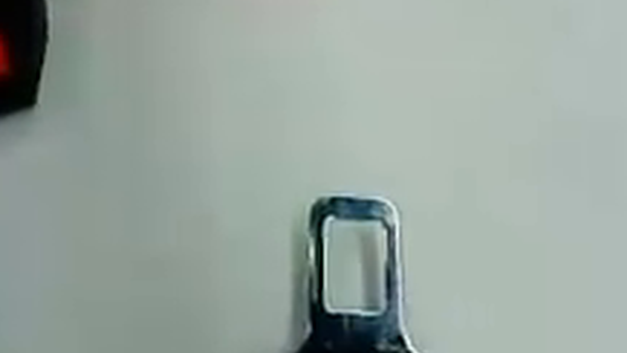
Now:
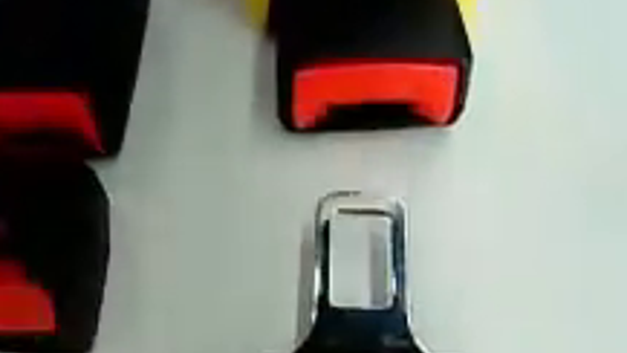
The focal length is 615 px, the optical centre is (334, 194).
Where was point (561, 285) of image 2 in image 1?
[427, 36]
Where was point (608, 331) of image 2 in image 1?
[472, 69]
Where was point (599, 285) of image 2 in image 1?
[460, 37]
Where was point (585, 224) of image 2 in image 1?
out of view
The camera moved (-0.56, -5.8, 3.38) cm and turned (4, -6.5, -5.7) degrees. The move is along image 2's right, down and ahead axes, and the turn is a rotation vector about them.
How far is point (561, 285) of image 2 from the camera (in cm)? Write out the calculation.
In image 1: (427, 36)
Lens distortion: too large to triangulate
Depth by eye ~ 15.8 cm
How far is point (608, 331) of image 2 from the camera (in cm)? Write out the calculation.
In image 1: (472, 69)
Lens distortion: too large to triangulate
Depth by eye ~ 15.1 cm
